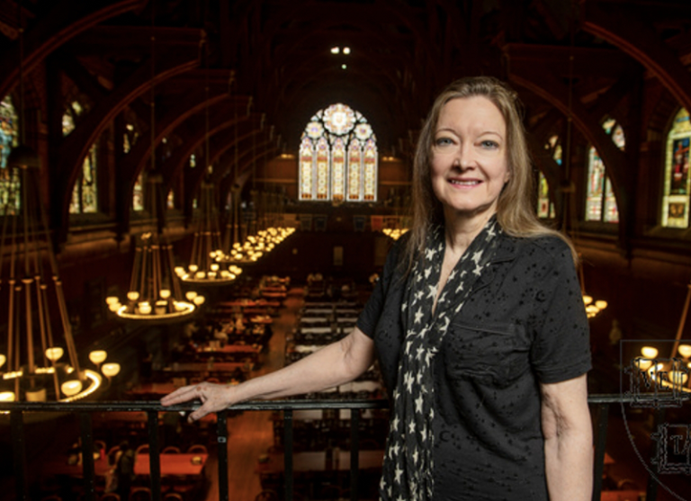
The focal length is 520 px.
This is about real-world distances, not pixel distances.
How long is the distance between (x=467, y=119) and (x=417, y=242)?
39 cm

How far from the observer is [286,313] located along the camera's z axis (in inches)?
758

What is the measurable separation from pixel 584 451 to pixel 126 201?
1025 centimetres

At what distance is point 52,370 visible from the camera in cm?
434

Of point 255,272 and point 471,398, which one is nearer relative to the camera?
point 471,398

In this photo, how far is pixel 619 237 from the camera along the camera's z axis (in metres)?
9.36

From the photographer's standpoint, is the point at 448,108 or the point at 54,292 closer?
the point at 448,108

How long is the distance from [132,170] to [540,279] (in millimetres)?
9725

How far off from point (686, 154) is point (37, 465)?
1142 centimetres

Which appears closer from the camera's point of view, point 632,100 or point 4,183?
point 4,183

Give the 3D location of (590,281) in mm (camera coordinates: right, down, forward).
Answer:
(5301, 661, 11328)

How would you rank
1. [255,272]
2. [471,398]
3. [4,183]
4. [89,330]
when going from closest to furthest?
1. [471,398]
2. [4,183]
3. [89,330]
4. [255,272]

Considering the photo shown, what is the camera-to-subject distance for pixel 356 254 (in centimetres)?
2559

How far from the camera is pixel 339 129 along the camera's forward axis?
2689cm

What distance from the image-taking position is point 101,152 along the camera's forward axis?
10.6m

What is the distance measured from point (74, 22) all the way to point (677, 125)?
29.5ft

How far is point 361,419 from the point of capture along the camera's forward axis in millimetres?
8703

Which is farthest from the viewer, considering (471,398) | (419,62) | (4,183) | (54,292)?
(419,62)

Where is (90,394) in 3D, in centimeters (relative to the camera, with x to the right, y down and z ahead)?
(-214, 121, 440)

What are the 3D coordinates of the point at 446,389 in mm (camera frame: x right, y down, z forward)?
(251, 344, 1301)

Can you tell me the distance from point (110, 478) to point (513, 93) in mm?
7631

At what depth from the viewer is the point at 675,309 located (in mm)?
8195

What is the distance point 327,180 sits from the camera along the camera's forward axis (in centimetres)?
2703
